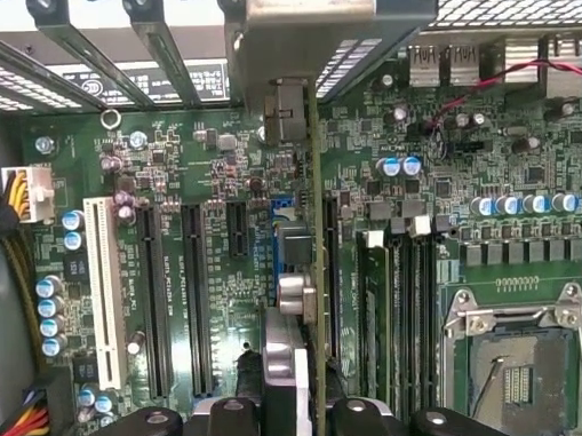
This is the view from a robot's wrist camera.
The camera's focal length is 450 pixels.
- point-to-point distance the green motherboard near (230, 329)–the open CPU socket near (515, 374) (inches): 5.7
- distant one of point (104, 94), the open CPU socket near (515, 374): open CPU socket near (515, 374)
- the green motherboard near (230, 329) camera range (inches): 8.3
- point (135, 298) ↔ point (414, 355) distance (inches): 5.4
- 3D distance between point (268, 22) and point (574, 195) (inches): 7.8
